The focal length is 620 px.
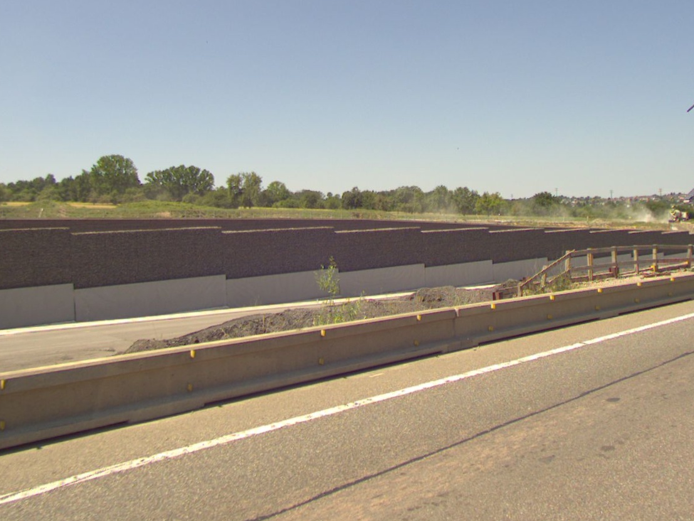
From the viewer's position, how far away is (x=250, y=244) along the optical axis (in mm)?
42681

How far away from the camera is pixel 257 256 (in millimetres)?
43118

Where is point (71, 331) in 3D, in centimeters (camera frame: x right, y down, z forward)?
(-1267, 313, 2824)

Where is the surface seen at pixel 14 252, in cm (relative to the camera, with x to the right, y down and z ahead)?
(-1795, -38, 3258)

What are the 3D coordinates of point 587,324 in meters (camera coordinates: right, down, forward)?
(3.59, 0.91, 9.63)

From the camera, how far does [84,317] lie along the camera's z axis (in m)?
34.9

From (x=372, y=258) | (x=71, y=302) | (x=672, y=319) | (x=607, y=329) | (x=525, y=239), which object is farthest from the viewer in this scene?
(x=525, y=239)

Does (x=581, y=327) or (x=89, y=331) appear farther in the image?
(x=89, y=331)

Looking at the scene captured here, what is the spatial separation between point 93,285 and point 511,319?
31.7 m

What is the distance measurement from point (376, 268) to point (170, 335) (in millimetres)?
26341

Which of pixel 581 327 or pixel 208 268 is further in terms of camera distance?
pixel 208 268

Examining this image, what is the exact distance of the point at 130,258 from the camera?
37.0 m

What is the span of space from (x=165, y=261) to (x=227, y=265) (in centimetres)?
451

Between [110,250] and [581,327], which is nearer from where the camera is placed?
[581,327]

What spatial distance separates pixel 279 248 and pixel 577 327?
3600 centimetres

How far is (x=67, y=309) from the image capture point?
113 feet

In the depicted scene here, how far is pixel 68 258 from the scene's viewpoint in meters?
34.4

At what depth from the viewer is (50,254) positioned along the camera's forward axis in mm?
33846

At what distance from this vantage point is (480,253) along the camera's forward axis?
60.3m

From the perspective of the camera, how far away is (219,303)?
40.9m

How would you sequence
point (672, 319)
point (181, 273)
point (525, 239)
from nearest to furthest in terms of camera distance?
point (672, 319) → point (181, 273) → point (525, 239)

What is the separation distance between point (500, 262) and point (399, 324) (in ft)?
144

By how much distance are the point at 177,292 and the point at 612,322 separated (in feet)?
107
